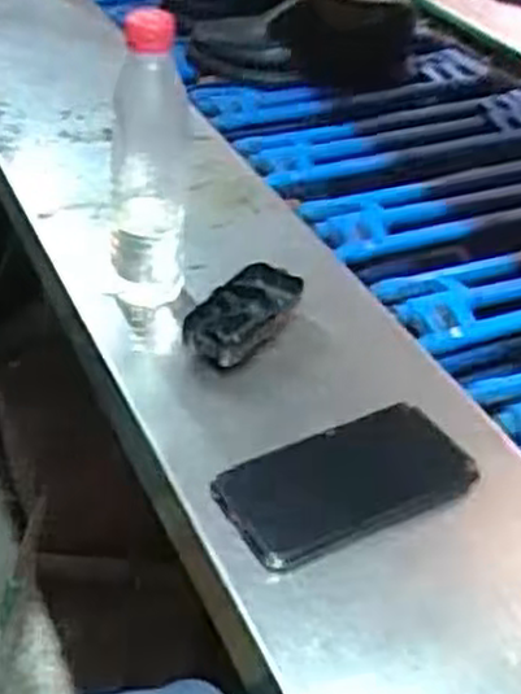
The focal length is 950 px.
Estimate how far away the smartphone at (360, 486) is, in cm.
61.0
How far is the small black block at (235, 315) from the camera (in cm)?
73.8
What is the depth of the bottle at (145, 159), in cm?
72.6
